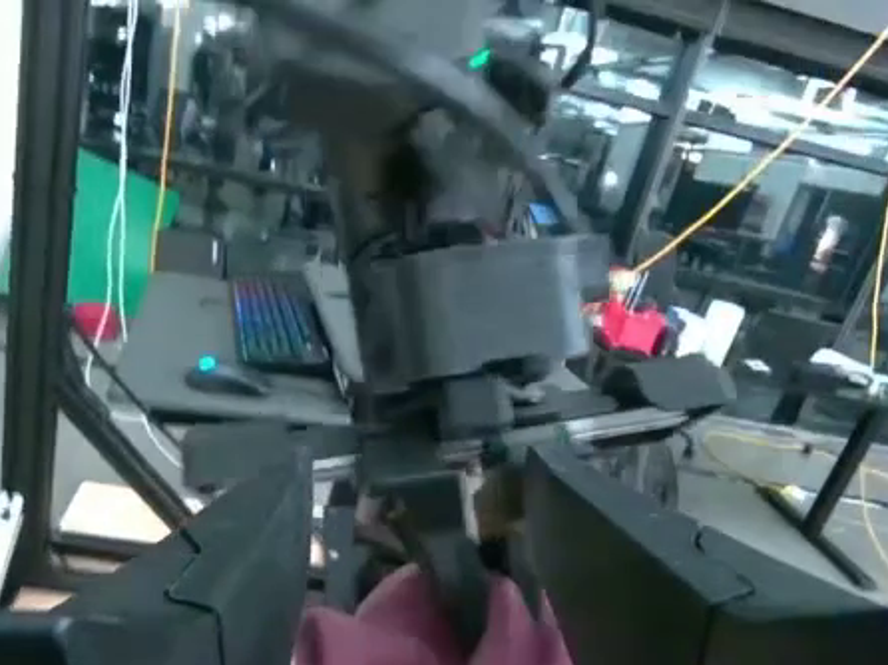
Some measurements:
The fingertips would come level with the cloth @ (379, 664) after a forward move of 5.7 cm.
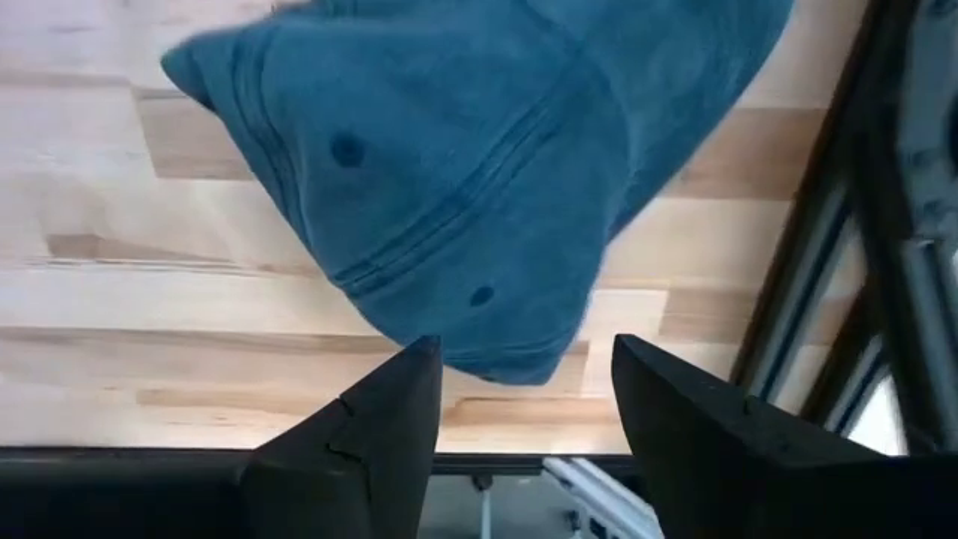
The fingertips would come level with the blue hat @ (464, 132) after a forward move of 7.2 cm.
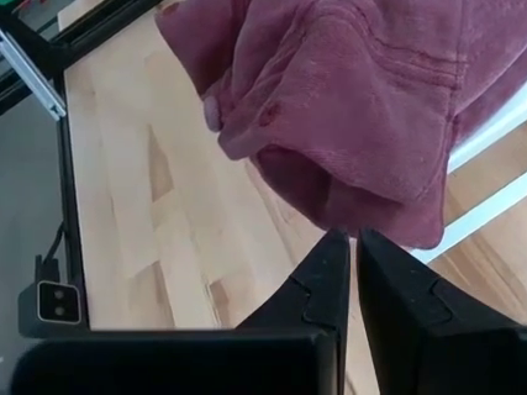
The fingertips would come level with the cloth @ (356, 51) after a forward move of 3.6 cm.
